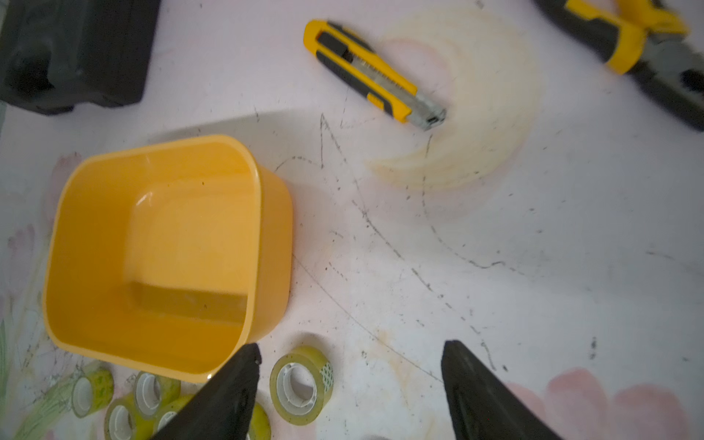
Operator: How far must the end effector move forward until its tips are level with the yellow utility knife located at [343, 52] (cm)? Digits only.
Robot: 18.7
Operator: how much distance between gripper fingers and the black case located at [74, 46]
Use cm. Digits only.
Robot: 43.4
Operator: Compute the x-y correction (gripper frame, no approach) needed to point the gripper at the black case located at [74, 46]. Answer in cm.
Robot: left: 31.7 and up: 12.4
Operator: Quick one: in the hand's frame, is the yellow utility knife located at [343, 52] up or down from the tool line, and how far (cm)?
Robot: up: 11.0
